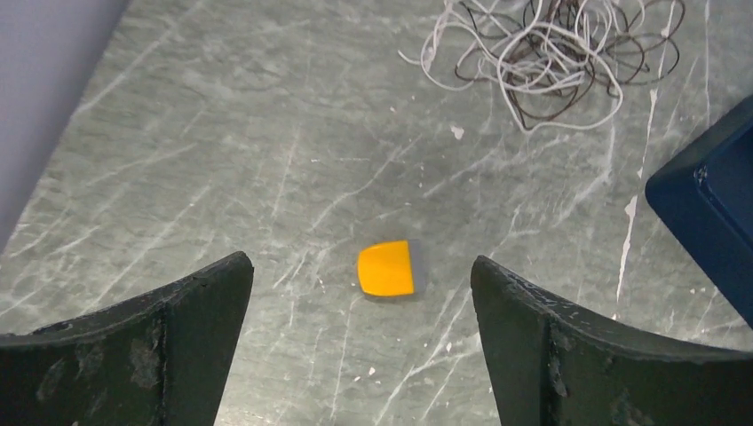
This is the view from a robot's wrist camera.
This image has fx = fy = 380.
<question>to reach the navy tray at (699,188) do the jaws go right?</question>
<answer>Yes.</answer>
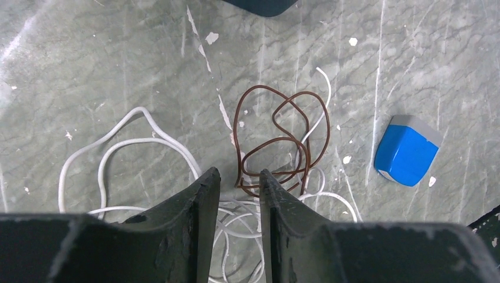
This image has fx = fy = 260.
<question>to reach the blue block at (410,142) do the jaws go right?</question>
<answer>Yes.</answer>
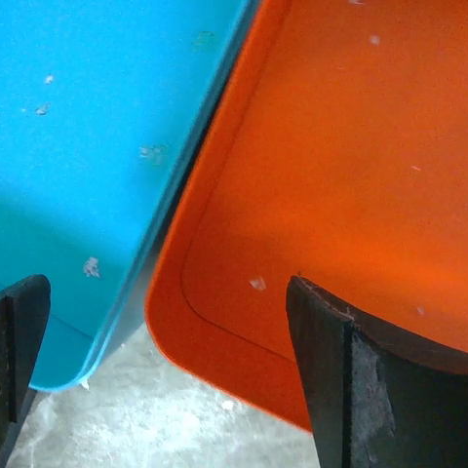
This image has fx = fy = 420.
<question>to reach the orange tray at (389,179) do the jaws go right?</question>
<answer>Yes.</answer>
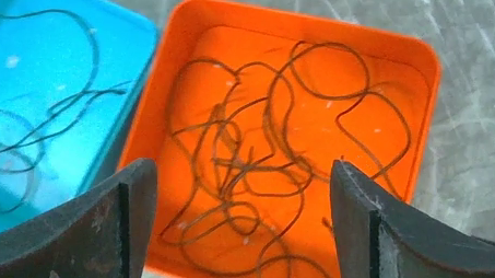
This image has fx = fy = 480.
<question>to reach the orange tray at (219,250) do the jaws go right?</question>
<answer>No.</answer>
